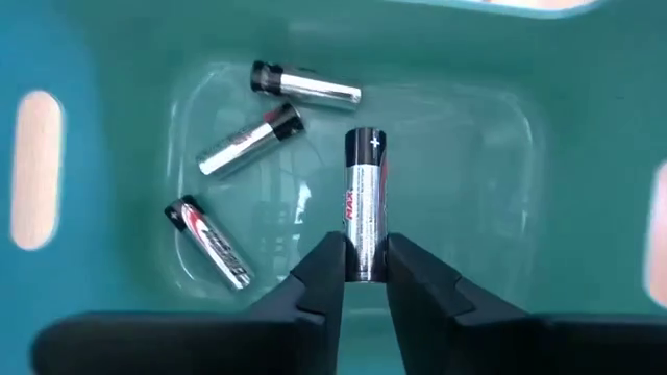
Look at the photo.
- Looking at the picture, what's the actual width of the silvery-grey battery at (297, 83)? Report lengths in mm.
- Approx. 13 mm
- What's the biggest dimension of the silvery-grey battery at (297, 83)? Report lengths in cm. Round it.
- Approx. 5 cm
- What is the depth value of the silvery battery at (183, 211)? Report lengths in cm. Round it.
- Approx. 14 cm
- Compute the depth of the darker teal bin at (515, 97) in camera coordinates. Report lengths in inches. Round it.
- Approx. 6 in
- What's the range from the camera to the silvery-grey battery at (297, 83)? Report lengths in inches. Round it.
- Approx. 6 in
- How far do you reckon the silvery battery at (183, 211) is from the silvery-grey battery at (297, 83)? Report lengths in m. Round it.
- Approx. 0.07 m
